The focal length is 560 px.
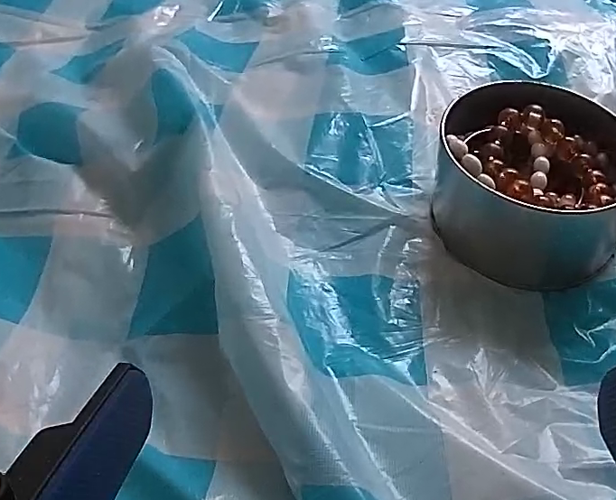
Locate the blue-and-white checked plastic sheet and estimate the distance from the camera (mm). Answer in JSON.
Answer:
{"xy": [14, 259], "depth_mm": 260}

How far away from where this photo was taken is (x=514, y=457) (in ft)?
0.546

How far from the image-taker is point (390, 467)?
0.540 feet

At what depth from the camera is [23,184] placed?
0.945ft

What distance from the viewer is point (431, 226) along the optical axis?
253mm

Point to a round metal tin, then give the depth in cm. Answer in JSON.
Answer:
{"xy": [534, 239], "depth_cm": 21.2}

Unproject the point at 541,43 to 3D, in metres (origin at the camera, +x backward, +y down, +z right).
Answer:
(-0.356, -0.148, 0.166)

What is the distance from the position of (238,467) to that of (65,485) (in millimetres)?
102

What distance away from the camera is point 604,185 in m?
0.221

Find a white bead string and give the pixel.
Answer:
(469, 159)

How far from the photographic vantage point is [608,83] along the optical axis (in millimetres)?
323

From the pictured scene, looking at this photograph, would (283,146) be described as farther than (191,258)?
Yes

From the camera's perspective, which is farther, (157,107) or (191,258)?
(157,107)

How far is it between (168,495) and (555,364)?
151 millimetres

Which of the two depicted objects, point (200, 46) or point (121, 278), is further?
point (200, 46)

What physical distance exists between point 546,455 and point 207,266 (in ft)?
0.493

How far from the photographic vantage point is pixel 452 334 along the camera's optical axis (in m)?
0.213

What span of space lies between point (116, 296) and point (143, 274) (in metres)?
0.016

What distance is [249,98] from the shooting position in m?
0.324

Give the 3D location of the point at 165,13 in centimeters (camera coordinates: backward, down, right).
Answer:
(-42.4, -19.3, -12.2)
